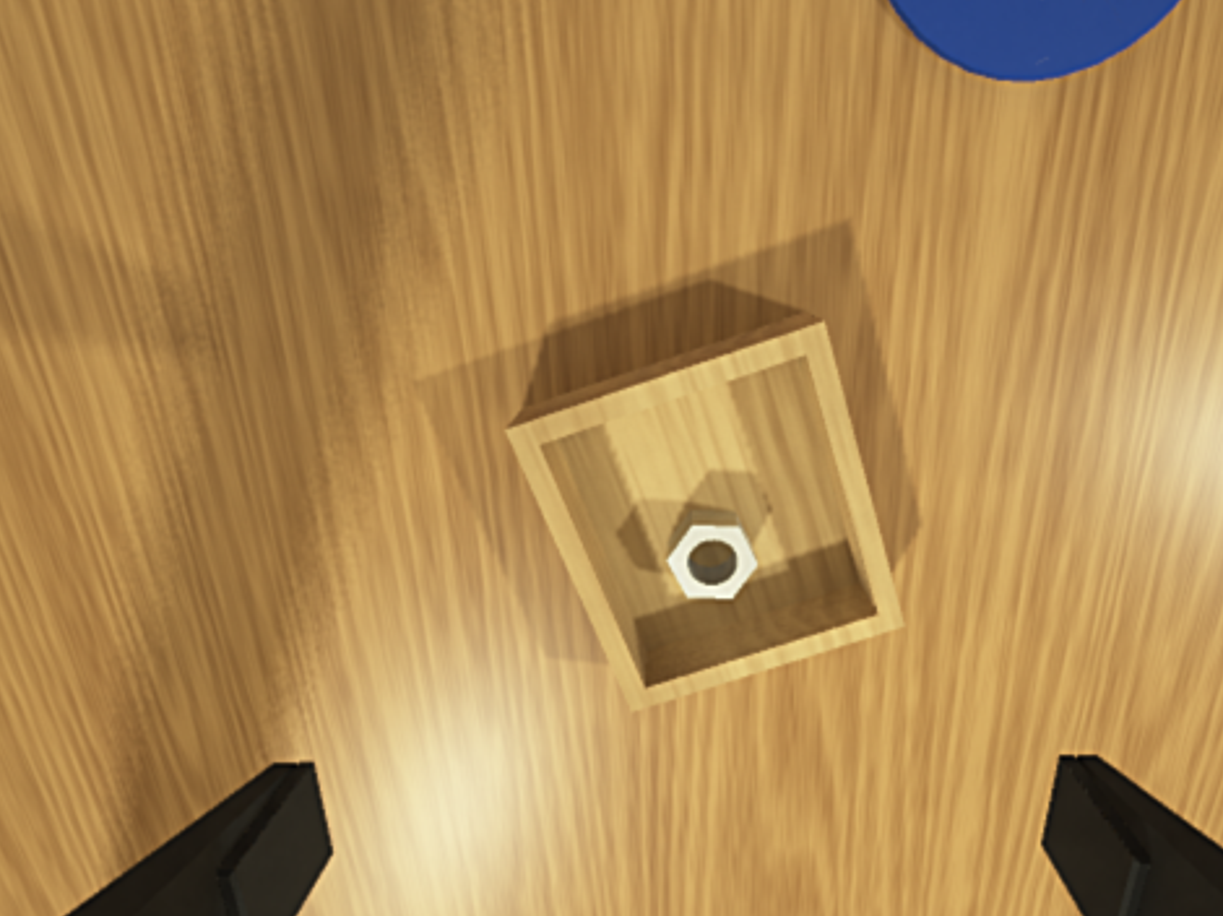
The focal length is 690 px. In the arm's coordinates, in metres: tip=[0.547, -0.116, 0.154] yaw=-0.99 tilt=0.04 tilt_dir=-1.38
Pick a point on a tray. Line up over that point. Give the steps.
Tray: at (714, 467)
Spot straight below the gripper: (675, 485)
Offset right in the image ≈ 0.012 m
Offset up in the image ≈ 0.006 m
Image right, in the arm's axes = (cos(yaw), sin(yaw)) = (cos(-0.99), sin(-0.99)) = (0.549, -0.836)
Image up, in the arm's axes = (-sin(yaw), cos(yaw)) = (0.836, 0.549)
Move = offset right · image right + offset up · image up = 0.012 · (0.549, -0.836) + 0.006 · (0.836, 0.549) = (0.012, -0.007) m
New position = tip + move = (0.547, -0.116) + (0.012, -0.007) = (0.559, -0.123) m
Distance to move = √(0.012² + (-0.007)²) = 0.014 m
Already lined up (within 0.02 m)? 0.014 < 0.02, so yes
